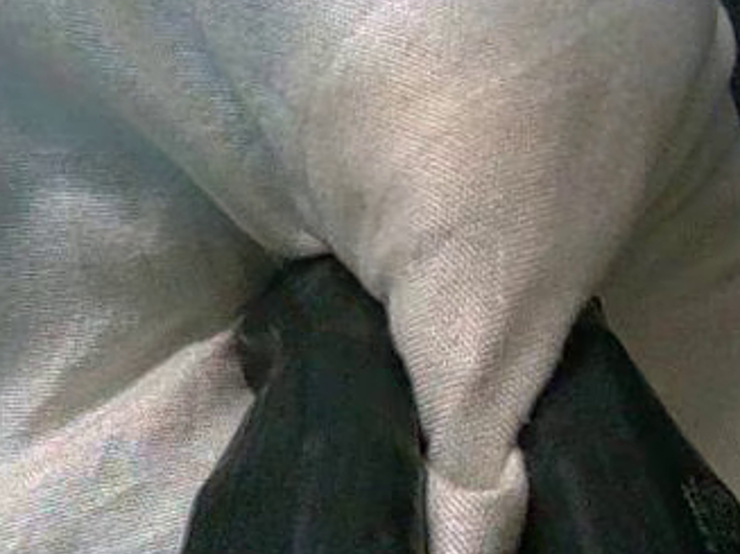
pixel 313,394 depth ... 6.8cm
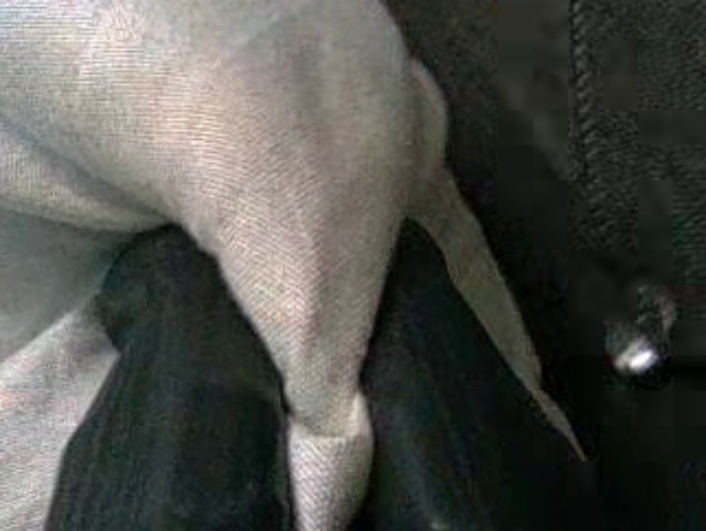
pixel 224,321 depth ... 6.8cm
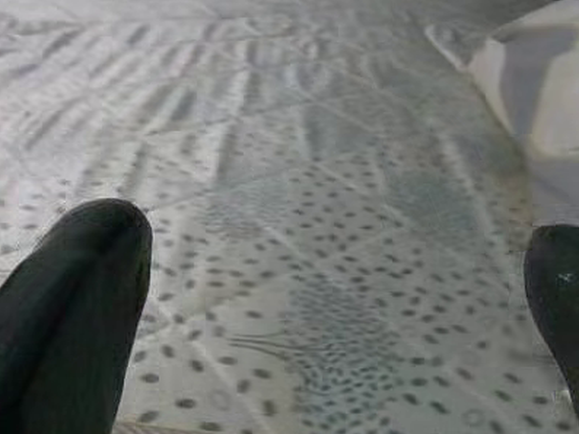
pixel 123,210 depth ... 9.5cm
